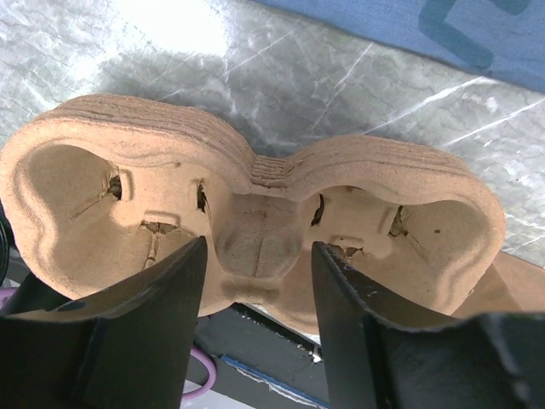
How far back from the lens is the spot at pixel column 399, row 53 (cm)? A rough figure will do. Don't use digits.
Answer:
Sixteen centimetres
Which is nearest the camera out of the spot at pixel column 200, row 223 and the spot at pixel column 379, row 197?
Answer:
The spot at pixel column 379, row 197
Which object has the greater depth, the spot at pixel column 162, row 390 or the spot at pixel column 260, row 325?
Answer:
The spot at pixel column 260, row 325
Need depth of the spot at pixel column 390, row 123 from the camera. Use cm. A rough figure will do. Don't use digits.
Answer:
Nineteen centimetres
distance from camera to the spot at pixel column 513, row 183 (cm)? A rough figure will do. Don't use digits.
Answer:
Twenty centimetres
